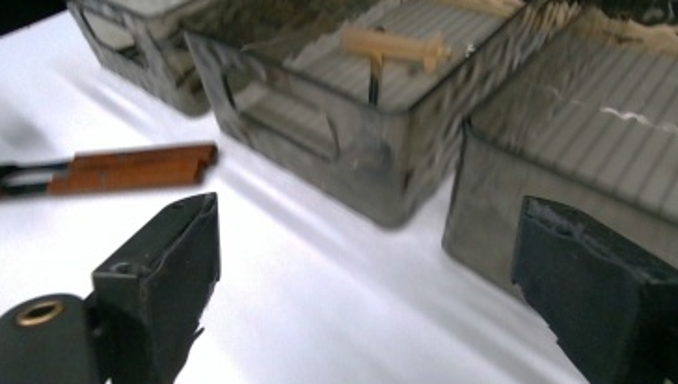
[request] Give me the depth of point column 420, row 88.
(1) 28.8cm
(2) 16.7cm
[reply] 1
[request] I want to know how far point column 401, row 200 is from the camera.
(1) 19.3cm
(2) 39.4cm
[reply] 1
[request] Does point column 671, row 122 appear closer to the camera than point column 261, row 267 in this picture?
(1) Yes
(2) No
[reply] 2
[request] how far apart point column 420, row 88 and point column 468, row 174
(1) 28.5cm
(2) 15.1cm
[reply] 2
